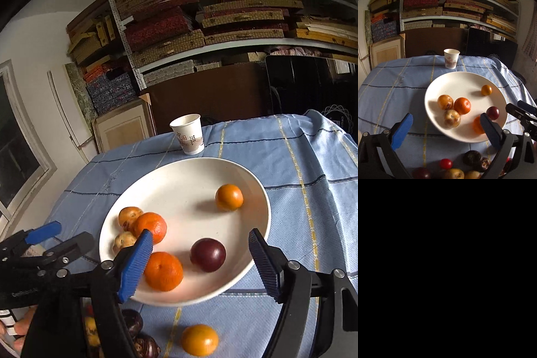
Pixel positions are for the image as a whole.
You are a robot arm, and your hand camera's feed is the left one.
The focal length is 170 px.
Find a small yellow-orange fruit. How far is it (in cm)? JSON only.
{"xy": [228, 197], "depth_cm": 22.3}
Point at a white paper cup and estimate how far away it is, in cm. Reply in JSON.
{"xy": [189, 134], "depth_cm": 36.5}
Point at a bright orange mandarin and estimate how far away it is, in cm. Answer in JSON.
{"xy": [163, 271], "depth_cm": 15.6}
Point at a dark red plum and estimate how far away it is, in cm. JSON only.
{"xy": [207, 255], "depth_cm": 16.6}
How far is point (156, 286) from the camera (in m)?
0.154
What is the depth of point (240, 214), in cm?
23.3
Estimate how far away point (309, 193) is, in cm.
23.0
